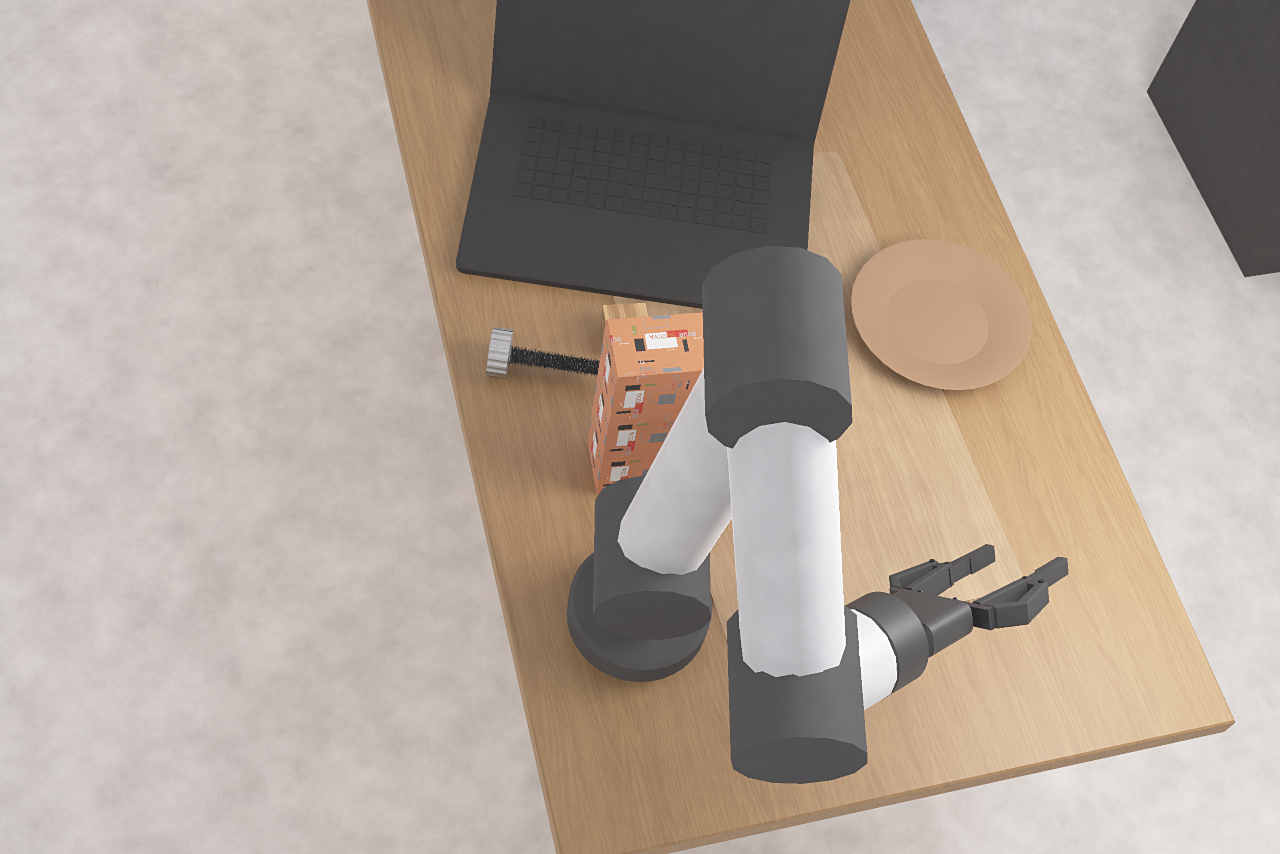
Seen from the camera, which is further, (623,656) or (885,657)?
(623,656)

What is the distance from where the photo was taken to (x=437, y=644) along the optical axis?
2065 mm

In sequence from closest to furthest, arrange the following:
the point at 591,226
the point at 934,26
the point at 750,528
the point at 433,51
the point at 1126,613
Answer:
the point at 750,528 < the point at 1126,613 < the point at 591,226 < the point at 433,51 < the point at 934,26

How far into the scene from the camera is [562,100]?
172.4 centimetres

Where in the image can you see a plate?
[941,314]

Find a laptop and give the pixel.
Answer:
(646,140)

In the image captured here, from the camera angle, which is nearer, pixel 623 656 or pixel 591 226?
pixel 623 656

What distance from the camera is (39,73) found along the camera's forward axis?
2480mm

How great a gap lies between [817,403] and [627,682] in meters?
0.462

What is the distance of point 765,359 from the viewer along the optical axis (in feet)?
3.340

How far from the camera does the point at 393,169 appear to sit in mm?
2458

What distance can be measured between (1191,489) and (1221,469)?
0.208ft

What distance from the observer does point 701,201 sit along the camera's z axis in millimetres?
1678

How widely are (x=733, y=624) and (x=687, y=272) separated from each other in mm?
554

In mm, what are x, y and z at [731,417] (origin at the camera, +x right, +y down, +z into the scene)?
(60, -6, 1048)

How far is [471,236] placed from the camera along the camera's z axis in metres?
1.624

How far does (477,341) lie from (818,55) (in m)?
0.464

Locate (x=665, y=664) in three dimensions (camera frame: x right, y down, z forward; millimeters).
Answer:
(22, 205, 1385)

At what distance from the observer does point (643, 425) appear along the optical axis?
1403 millimetres
